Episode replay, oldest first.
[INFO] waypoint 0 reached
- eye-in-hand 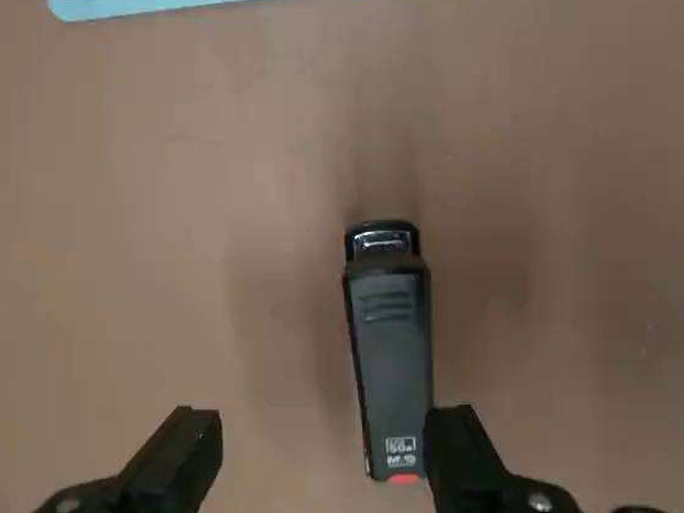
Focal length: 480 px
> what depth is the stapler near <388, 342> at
I'd say 189 mm.
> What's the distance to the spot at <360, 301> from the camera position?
It's 185 mm away.
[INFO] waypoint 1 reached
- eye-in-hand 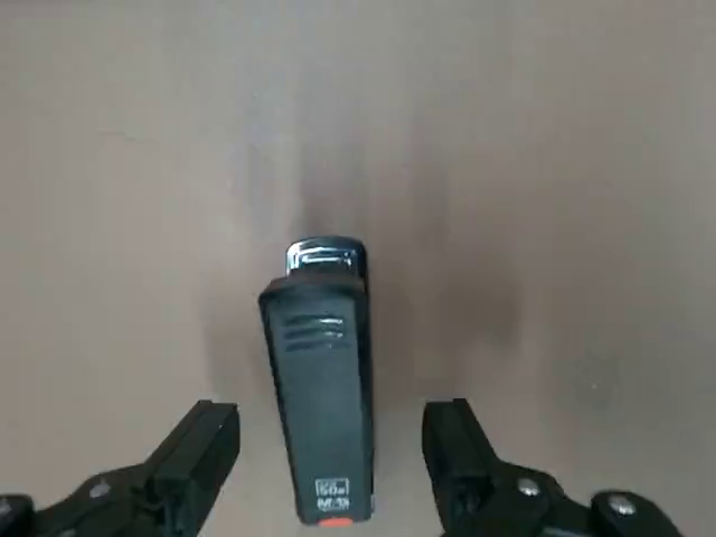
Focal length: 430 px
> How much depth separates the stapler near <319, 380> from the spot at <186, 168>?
Just about 56 mm.
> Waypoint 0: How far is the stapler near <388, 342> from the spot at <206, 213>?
Best guess: 126 mm.
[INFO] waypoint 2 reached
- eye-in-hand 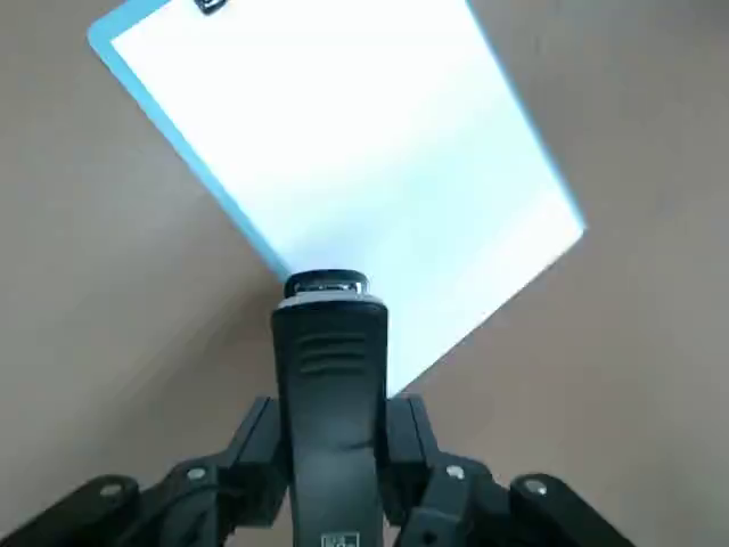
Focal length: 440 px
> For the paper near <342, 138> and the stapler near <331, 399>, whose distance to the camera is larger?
I'd go with the paper.
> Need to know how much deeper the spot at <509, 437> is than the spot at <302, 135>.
About 90 mm further away.
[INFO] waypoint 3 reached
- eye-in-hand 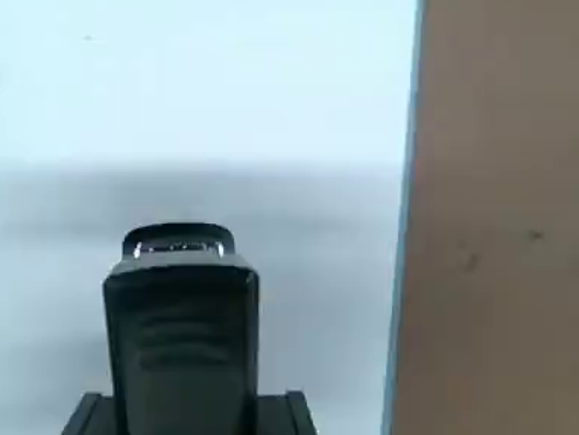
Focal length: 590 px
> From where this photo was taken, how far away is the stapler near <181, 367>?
Around 116 mm.
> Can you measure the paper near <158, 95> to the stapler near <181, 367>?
Estimated: 159 mm.
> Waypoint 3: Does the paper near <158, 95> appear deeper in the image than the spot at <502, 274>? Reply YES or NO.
NO
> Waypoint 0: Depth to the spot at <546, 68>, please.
Around 233 mm.
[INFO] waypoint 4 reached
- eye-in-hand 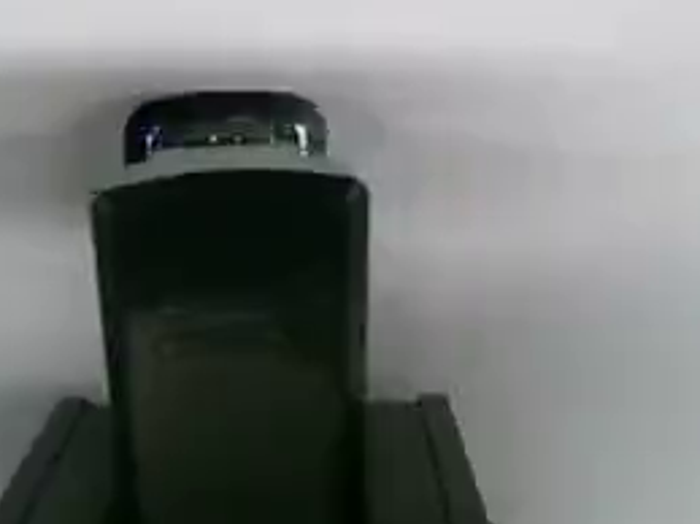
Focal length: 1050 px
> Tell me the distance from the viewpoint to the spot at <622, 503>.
It's 237 mm away.
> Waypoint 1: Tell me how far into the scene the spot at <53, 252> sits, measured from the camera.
It's 210 mm away.
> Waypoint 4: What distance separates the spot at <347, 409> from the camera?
That's 128 mm.
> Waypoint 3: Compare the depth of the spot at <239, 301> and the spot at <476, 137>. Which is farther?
The spot at <476, 137> is the more distant one.
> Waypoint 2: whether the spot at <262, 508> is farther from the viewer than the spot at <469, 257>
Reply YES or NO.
NO
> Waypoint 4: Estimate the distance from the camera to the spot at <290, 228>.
Approximately 121 mm.
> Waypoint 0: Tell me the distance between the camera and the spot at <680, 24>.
Depth: 226 mm.
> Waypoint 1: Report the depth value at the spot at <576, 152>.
211 mm, roughly.
